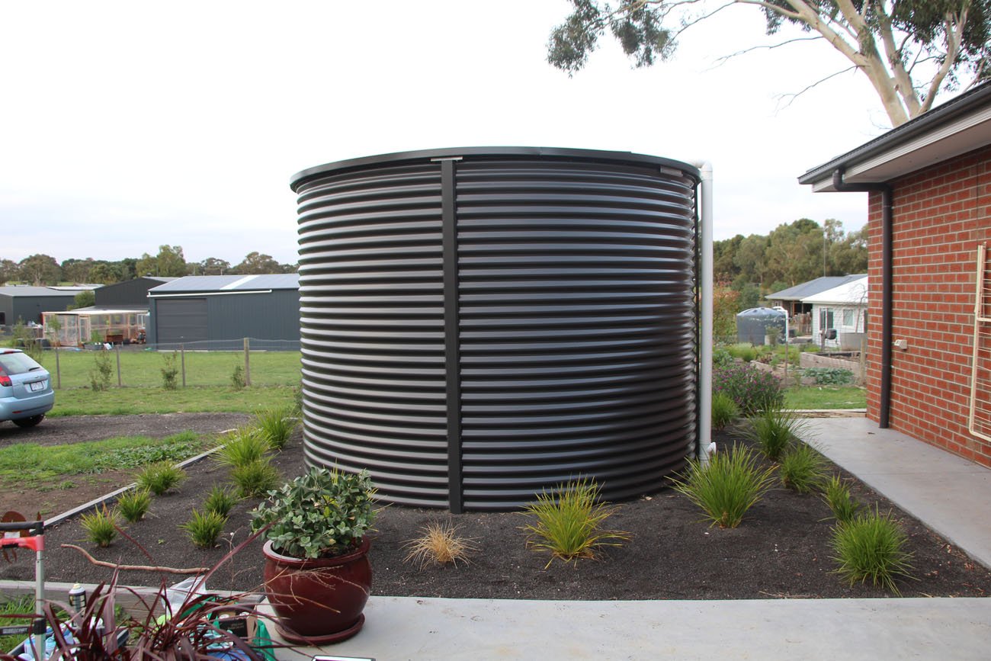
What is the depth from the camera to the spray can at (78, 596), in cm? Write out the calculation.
Edges: (77, 583), (77, 612)
Real size across the view ≈ 13.0 cm
Size in the image = 612 - 583 = 29 px
Focal length ≈ 720 px
Distance = focal length * real size / size in the image = 720 * 13.0 / 29 = 322.8 cm
